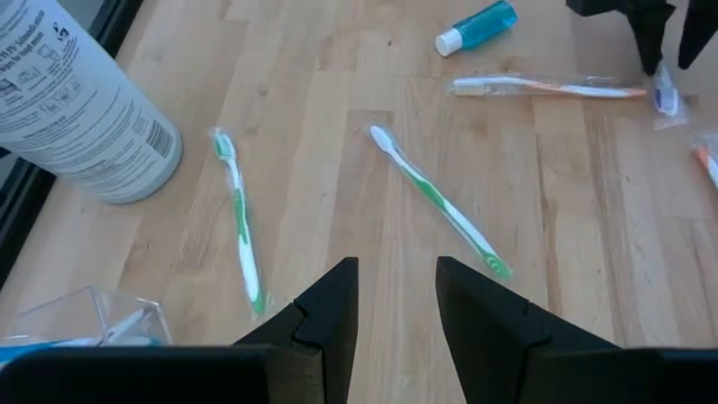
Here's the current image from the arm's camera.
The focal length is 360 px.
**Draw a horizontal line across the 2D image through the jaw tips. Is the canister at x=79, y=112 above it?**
yes

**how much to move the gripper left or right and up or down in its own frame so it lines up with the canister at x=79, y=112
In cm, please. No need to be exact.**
22cm left, 3cm up

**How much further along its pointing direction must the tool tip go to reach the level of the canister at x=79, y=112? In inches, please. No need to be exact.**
7in

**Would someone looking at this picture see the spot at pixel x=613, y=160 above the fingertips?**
yes

